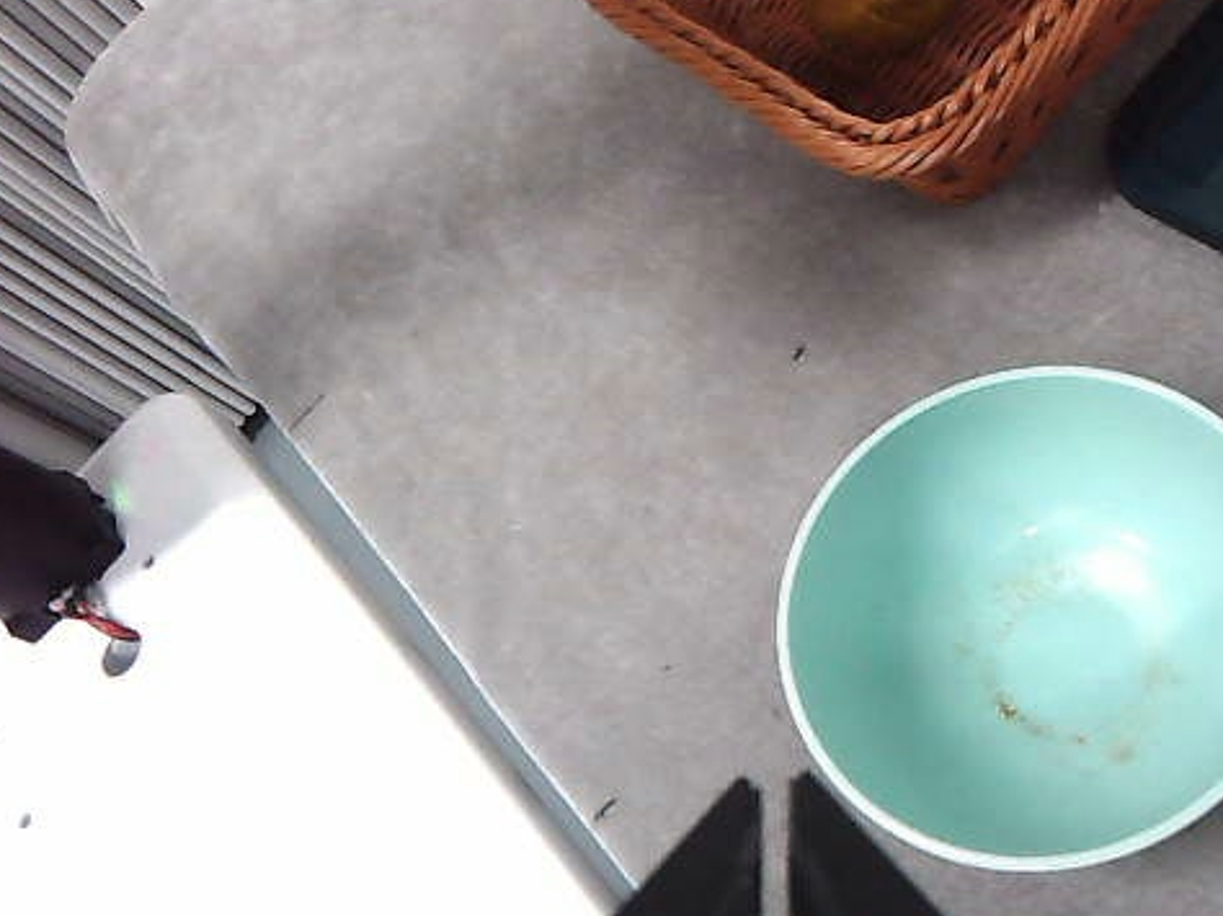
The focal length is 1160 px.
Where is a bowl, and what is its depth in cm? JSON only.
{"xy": [1048, 597], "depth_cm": 31.6}
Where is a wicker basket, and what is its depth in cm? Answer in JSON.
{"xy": [935, 119], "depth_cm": 31.7}
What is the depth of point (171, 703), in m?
0.430
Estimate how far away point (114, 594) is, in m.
0.465
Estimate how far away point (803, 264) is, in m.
0.397
